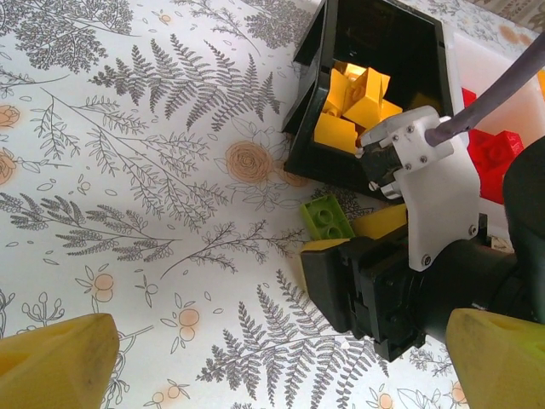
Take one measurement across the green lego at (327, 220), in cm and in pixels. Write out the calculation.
True size ≈ 3.4 cm
Edge pixels: (307, 228), (344, 214)
Size in the image = √((344 - 307)² + (228 - 214)²) = 40 px
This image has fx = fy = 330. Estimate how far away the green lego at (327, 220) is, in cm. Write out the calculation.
Distance from the camera = focal length · true size / size in the image = 330 · 3.4 / 40 = 28.1 cm
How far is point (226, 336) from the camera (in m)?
0.22
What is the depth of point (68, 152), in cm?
23.0
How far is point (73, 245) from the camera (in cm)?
21.0
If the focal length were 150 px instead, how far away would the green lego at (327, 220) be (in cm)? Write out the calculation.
Distance from the camera = focal length · true size / size in the image = 150 · 3.4 / 40 = 12.8 cm
